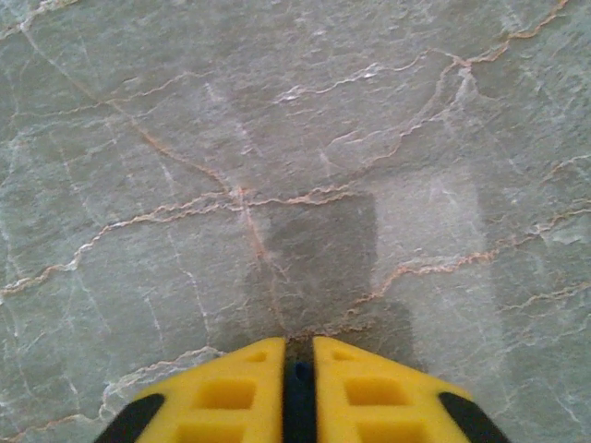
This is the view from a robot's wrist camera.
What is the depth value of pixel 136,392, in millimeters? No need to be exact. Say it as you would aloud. ninety-seven millimetres
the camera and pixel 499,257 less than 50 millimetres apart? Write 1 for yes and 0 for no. 0
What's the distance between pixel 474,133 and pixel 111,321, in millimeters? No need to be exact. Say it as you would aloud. one hundred ten millimetres
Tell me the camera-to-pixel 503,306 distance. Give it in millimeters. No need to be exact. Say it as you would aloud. ninety-two millimetres
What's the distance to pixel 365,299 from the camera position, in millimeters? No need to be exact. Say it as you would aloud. ninety-four millimetres
